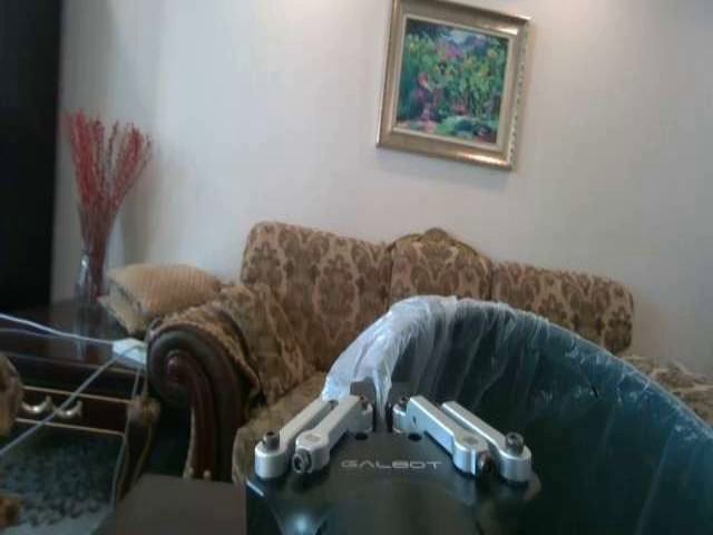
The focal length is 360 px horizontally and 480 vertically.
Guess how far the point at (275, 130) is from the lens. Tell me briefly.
212cm from the camera.

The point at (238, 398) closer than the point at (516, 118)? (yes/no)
Yes

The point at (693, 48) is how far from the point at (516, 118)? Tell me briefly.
It's about 112cm.

